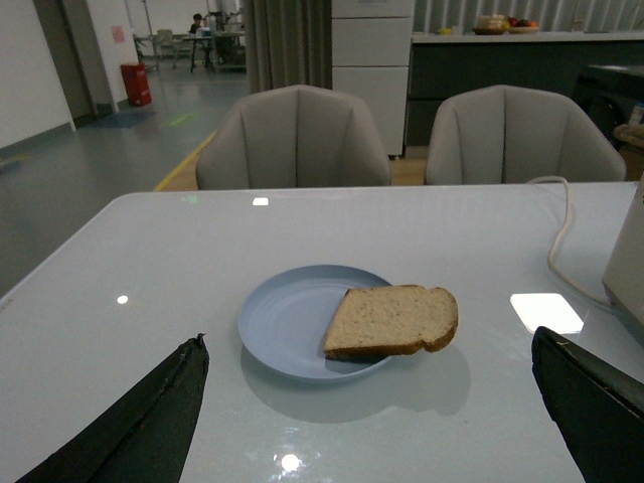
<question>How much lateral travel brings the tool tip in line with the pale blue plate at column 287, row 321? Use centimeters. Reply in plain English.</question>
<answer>The lateral offset of the pale blue plate at column 287, row 321 from the gripper fingertips is 5.1 cm left.</answer>
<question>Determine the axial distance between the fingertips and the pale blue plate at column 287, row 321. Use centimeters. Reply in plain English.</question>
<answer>The pale blue plate at column 287, row 321 lies ahead of the gripper tips, along the gripper axis, by 29.6 cm.</answer>
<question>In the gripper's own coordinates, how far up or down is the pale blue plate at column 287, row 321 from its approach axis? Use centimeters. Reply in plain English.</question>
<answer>The up/down move of the end effector in its own frame that lines it up with the pale blue plate at column 287, row 321 is 25.0 cm down.</answer>
